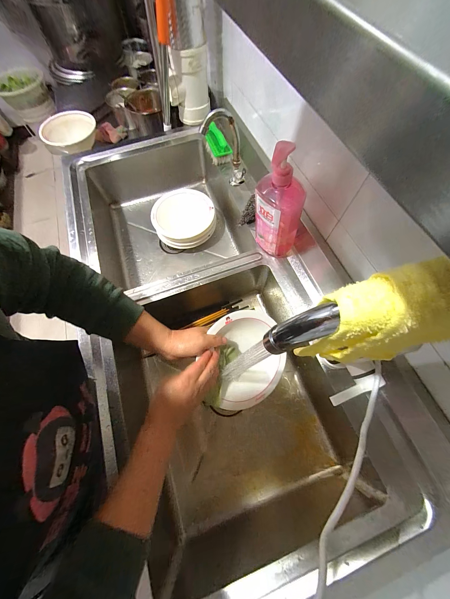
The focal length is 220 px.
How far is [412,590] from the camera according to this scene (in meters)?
0.37

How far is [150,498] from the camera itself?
1.036 ft

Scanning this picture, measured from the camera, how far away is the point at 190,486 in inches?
21.12

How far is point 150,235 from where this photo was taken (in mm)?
828

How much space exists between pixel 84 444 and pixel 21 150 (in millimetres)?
2788

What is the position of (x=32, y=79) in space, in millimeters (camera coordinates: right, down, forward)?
(-1516, -1747, 1665)

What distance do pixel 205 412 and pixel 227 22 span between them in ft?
2.99

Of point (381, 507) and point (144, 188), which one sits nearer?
point (381, 507)

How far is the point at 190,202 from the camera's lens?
2.464 ft

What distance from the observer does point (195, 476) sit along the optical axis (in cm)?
54.6

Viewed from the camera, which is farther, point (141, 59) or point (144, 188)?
point (141, 59)

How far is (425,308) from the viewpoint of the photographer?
117 millimetres

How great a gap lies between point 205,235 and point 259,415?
0.57m

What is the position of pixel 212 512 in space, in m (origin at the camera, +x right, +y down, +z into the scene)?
(-0.028, 0.488, 0.525)

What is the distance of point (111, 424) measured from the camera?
0.44m

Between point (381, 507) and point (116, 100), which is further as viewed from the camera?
point (116, 100)

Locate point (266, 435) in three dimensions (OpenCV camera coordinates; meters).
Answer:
(0.107, 0.345, 0.578)

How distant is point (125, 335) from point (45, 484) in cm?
21.2

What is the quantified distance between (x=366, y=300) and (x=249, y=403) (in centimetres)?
42.6

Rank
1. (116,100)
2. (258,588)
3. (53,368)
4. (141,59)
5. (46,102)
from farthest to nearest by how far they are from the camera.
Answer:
(46,102) > (141,59) > (116,100) > (258,588) > (53,368)

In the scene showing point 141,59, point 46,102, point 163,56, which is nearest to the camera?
point 163,56

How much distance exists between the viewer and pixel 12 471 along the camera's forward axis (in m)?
0.20

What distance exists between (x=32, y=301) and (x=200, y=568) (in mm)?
533
